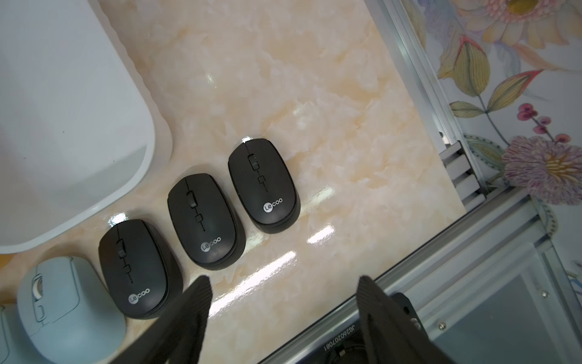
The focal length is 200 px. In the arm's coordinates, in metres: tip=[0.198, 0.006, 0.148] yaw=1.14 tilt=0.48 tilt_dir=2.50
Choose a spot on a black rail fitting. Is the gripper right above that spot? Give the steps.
Black rail fitting: at (346, 344)
Going straight down, the gripper lands at: (274, 229)
Gap right in the picture ≈ 0.089 m
Gap up in the picture ≈ -0.136 m
Picture right, in the arm's axes = (cos(yaw), sin(yaw)) = (cos(1.14), sin(1.14)) = (0.418, 0.909)
Picture up, in the arm's axes = (-sin(yaw), cos(yaw)) = (-0.909, 0.418)
Move = gap right × picture right + gap up × picture up = 0.089 × (0.418, 0.909) + (-0.136) × (-0.909, 0.418) = (0.161, 0.024) m
New position = tip + move = (0.198, 0.006) + (0.161, 0.024) = (0.359, 0.030) m
Length of the move = √(0.161² + 0.024²) = 0.163 m
Lined up (within 0.02 m)? 0.163 ≥ 0.02, so no
